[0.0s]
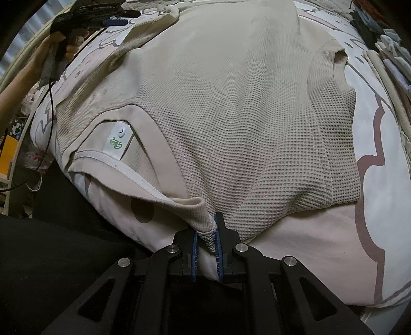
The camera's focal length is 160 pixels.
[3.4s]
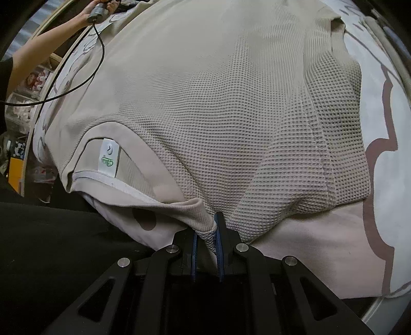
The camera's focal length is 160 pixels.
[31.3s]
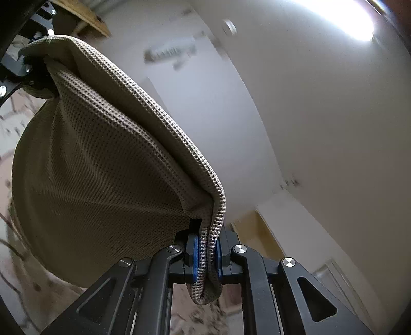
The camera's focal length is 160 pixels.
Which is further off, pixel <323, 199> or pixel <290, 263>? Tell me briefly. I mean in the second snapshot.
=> Between pixel <323, 199> and pixel <290, 263>, the one lying at greater depth is pixel <323, 199>.
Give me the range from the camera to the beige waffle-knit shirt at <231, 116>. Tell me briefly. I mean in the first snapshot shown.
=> Looking through the camera, the beige waffle-knit shirt at <231, 116> is about 12.9 centimeters away.
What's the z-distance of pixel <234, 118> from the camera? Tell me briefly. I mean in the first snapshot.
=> Pixel <234, 118> lies at roughly 12.7 centimeters from the camera.
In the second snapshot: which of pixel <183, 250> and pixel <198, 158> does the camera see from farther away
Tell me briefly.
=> Of pixel <183, 250> and pixel <198, 158>, the camera is farther from pixel <198, 158>.
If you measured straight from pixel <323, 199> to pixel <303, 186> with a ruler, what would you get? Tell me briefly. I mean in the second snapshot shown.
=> The direct distance between pixel <323, 199> and pixel <303, 186> works out to 1.9 centimeters.
